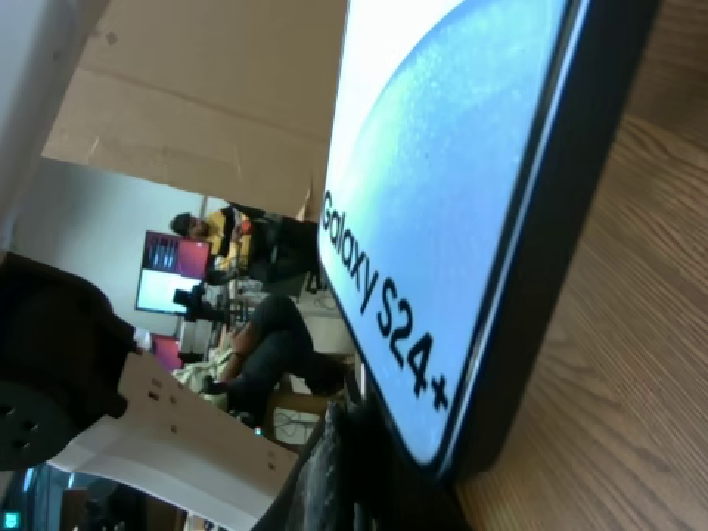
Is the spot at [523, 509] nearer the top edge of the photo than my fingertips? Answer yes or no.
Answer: No
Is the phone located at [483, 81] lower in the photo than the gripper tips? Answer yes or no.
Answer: No
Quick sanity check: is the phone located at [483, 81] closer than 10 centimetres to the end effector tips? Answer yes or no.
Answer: Yes
